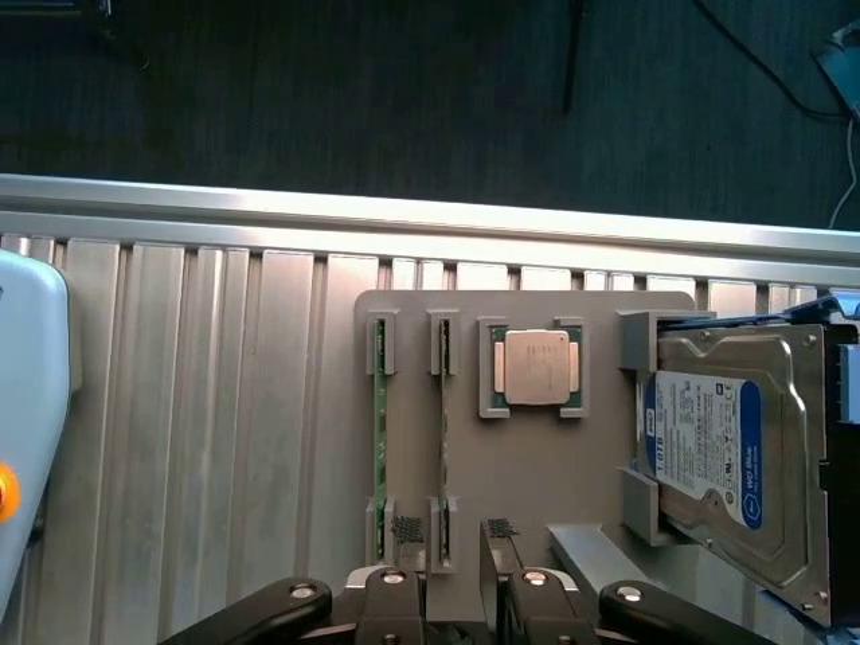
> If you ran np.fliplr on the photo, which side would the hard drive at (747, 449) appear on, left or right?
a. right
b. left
b
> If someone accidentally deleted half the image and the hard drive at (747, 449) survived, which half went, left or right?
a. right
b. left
b
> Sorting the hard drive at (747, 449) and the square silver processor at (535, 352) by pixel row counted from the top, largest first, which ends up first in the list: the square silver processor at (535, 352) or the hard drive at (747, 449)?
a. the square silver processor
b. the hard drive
b
